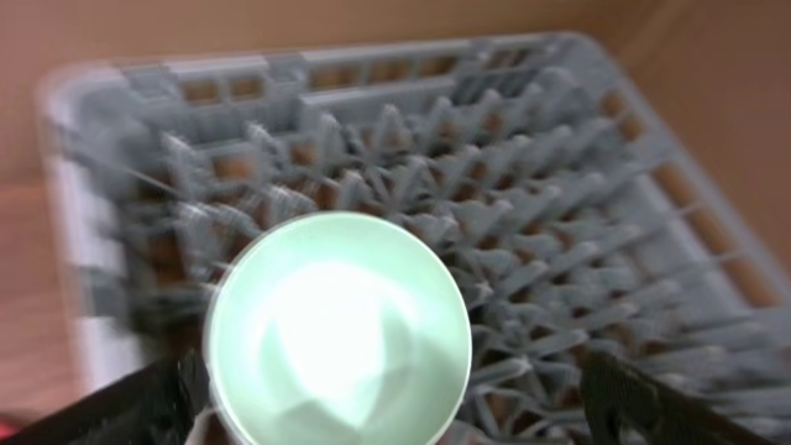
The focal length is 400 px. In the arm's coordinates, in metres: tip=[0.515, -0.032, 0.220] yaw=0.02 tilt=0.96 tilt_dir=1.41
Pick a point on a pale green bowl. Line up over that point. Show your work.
Pale green bowl: pixel (336, 328)
Spot straight below the gripper: (326, 409)
Gap right in the picture ≈ 0.002 m
Gap up in the picture ≈ 0.043 m
Picture right, in the arm's axes = (cos(yaw), sin(yaw)) = (cos(0.02), sin(0.02)) = (1.000, 0.020)
Picture up, in the arm's axes = (-sin(yaw), cos(yaw)) = (-0.020, 1.000)
Move = gap right · picture right + gap up · picture up = 0.002 · (1.000, 0.020) + 0.043 · (-0.020, 1.000) = (0.001, 0.043) m
New position = tip + move = (0.515, -0.032) + (0.001, 0.043) = (0.516, 0.011) m
Length of the move = √(0.001² + 0.043²) = 0.043 m
Lined up before the move (within 0.02 m)? 0.043 ≥ 0.02, so no
